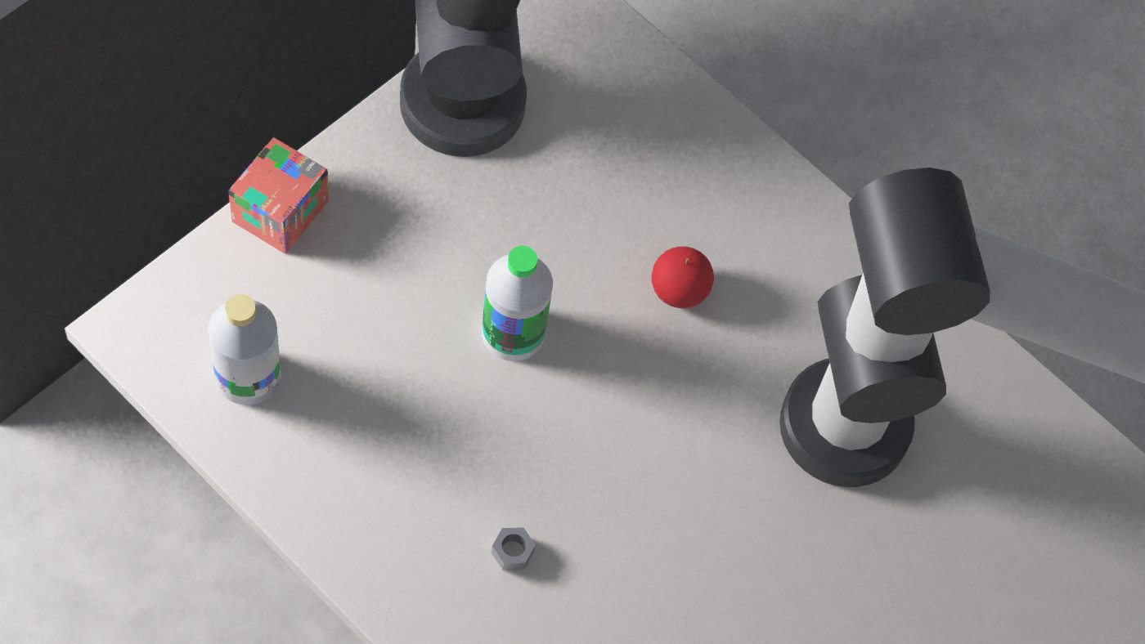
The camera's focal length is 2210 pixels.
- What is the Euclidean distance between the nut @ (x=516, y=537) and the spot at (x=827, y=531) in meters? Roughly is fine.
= 0.3
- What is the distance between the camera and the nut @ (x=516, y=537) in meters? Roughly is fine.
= 2.3
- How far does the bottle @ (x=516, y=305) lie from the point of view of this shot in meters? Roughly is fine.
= 2.3
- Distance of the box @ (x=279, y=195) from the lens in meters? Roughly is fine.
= 2.4
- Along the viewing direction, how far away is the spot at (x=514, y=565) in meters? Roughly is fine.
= 2.3
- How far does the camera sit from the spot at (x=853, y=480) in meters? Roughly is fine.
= 2.3
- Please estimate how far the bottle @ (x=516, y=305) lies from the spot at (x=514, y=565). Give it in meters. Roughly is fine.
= 0.3
